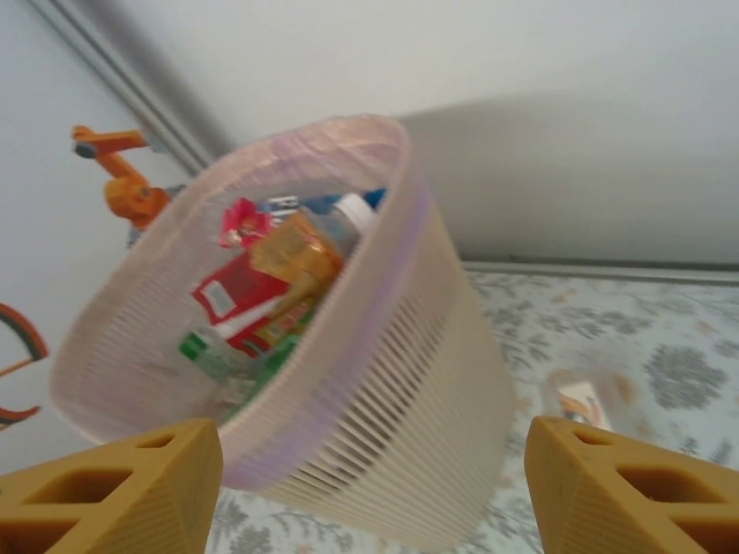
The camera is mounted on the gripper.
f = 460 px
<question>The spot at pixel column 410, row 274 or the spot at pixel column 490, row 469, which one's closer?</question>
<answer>The spot at pixel column 410, row 274, it seems.</answer>
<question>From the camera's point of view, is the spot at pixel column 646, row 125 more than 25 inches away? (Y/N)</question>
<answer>N.</answer>
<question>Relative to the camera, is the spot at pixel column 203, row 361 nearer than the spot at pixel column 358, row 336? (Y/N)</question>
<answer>N.</answer>
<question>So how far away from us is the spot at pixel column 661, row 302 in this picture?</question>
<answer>The depth is 17.3 inches.</answer>
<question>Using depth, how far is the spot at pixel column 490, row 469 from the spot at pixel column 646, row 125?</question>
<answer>12.9 inches or so.</answer>
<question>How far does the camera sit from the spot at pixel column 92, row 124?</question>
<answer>Depth: 22.7 inches.</answer>
